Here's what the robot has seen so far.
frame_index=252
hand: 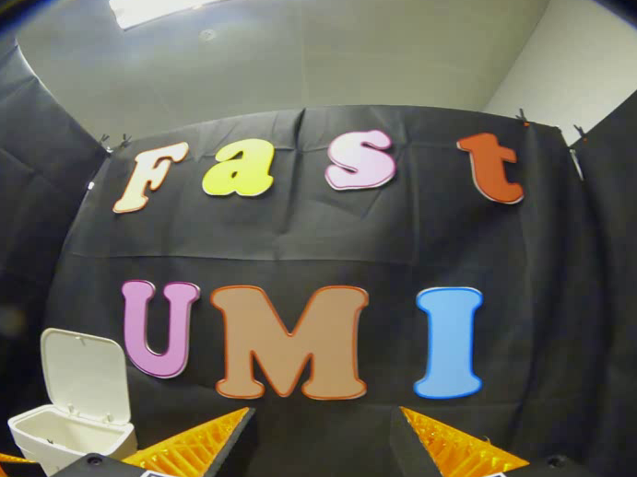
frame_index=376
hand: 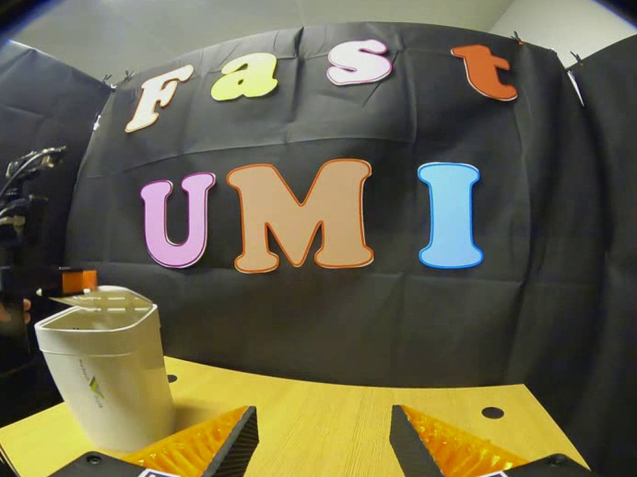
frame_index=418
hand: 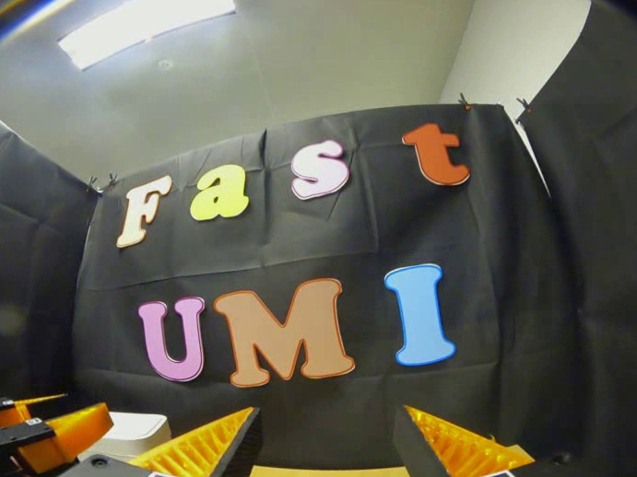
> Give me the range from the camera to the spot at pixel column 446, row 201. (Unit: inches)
33 inches.
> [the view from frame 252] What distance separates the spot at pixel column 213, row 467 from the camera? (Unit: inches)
The spot at pixel column 213, row 467 sits about 3 inches away.
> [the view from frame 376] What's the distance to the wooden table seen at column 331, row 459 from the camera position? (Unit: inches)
That's 15 inches.
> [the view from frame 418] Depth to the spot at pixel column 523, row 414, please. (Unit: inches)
Around 21 inches.
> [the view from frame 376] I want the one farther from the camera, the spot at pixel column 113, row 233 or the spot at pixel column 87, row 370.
Looks like the spot at pixel column 113, row 233.
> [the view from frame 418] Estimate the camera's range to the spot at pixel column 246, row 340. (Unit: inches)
30 inches, roughly.
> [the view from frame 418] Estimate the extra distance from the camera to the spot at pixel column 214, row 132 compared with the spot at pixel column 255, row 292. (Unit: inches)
Roughly 55 inches.
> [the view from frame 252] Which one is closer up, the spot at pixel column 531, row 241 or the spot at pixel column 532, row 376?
the spot at pixel column 532, row 376
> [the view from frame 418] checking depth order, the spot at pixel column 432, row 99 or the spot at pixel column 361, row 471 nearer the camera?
That would be the spot at pixel column 361, row 471.
